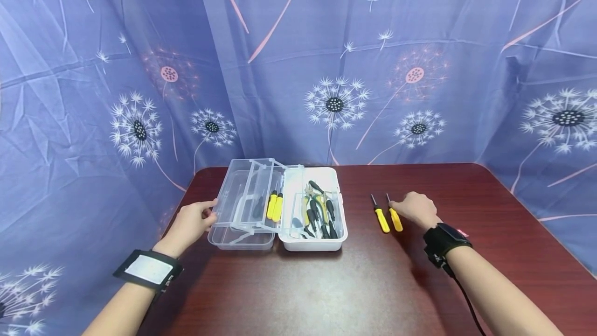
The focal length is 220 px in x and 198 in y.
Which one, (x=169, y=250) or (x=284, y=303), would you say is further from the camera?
(x=284, y=303)

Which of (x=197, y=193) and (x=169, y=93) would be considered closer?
(x=169, y=93)

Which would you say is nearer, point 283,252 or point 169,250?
point 169,250

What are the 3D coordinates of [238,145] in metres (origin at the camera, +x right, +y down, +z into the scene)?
(-0.185, -0.079, 0.720)

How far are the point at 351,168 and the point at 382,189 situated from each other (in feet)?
0.499

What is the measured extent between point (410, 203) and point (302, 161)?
368mm

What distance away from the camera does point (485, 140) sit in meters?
0.685

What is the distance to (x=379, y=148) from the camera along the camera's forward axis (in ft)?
2.352

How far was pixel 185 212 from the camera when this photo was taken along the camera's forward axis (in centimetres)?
42.9

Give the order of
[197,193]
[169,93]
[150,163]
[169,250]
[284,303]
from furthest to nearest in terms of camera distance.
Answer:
[197,193]
[169,93]
[150,163]
[284,303]
[169,250]

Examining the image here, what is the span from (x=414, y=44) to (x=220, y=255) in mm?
715

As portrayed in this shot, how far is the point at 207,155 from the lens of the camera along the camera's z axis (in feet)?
2.480

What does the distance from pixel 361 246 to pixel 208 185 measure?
52.5 centimetres

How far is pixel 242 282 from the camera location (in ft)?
1.610

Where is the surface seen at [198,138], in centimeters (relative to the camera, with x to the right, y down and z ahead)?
(-30.7, -10.2, 70.3)

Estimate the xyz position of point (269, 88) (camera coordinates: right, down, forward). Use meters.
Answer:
(-0.066, -0.224, 0.564)

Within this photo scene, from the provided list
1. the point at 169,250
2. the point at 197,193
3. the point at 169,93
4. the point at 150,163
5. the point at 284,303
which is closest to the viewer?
the point at 169,250

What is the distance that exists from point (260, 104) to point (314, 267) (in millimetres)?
470

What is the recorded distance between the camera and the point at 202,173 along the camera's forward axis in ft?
2.518

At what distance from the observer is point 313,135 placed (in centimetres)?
68.7

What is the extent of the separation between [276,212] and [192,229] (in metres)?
0.191

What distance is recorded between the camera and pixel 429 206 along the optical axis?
0.494m

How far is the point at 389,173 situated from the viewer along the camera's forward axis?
748 mm
